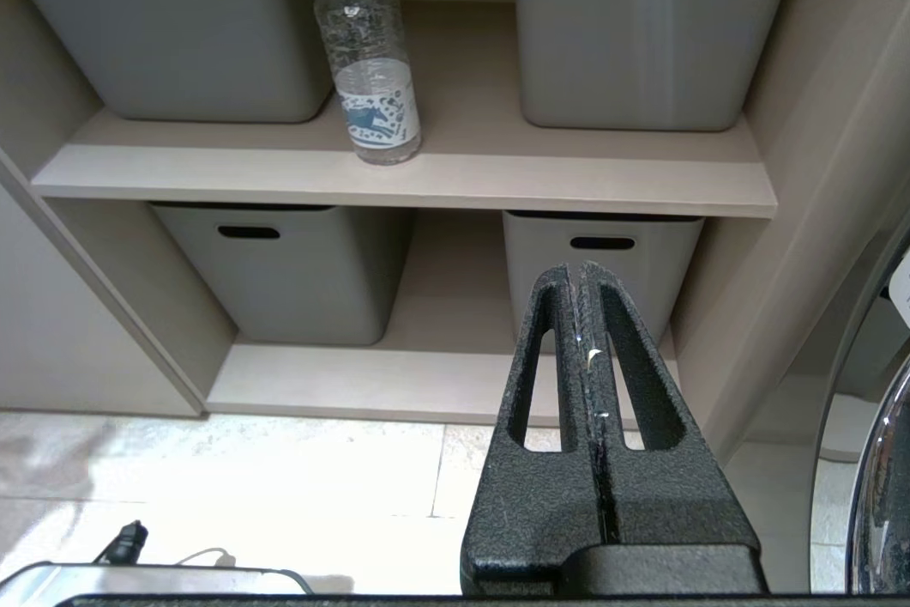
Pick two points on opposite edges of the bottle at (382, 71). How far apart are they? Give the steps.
Actual span ≈ 6.7 cm
Edges: (335, 80), (409, 67)
Span in the image = √((409 − 335)² + (80 − 67)²) = 75 px
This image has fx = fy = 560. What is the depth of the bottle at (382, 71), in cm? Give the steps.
Depth = focal length × actual span ÷ span in the image = 560 × 6.7 ÷ 75 = 50.0 cm
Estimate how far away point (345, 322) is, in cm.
86.7
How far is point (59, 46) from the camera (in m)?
0.570
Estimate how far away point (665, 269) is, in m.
0.748
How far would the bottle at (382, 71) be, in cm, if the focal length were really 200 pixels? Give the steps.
Depth = focal length × actual span ÷ span in the image = 200 × 6.7 ÷ 75 = 17.9 cm
